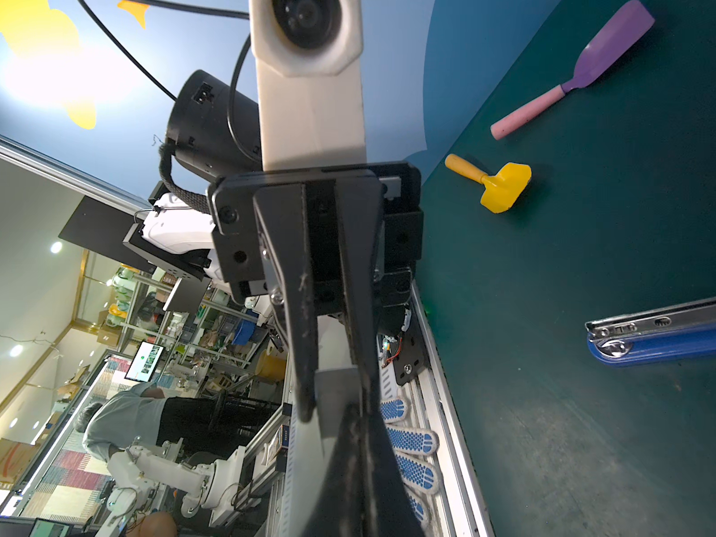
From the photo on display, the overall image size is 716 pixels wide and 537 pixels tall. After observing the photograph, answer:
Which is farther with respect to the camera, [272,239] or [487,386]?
[487,386]

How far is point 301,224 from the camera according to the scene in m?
0.10

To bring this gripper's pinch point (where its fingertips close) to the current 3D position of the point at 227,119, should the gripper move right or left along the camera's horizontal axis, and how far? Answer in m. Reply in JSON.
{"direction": "left", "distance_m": 0.075}

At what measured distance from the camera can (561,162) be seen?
1.253 feet

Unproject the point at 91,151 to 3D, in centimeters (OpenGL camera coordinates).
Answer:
(-58.2, 23.9, -63.4)

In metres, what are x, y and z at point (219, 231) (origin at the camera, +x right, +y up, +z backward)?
(-0.060, 0.016, -0.129)

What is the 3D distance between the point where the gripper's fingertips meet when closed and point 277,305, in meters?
0.04

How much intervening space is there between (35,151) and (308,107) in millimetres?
871

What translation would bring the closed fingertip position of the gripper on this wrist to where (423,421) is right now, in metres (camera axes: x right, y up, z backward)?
(0.091, -0.151, -0.330)

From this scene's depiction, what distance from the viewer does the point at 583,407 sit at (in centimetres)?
27.9

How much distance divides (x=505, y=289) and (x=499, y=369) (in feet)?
0.30

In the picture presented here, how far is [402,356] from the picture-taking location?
1.663ft

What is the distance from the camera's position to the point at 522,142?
0.46 metres

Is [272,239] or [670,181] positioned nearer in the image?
[272,239]

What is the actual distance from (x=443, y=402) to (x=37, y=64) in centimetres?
89.6

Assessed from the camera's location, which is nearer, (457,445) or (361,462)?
(361,462)

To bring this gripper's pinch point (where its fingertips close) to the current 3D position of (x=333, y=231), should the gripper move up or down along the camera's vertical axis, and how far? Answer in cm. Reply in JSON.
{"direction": "up", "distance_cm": 5.8}

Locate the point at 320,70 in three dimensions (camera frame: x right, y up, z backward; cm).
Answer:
(-1.3, 6.2, -9.6)

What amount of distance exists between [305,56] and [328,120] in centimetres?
2.7

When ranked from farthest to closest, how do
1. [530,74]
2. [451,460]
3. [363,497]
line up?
[530,74] > [451,460] > [363,497]

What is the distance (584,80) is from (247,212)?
0.48 meters

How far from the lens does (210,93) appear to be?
0.17 meters

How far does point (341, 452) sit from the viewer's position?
0.07 metres

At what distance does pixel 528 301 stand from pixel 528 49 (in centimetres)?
45.5

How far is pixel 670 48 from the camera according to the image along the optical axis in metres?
0.31

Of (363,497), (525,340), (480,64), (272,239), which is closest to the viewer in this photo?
(363,497)

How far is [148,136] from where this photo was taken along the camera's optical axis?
2.041 feet
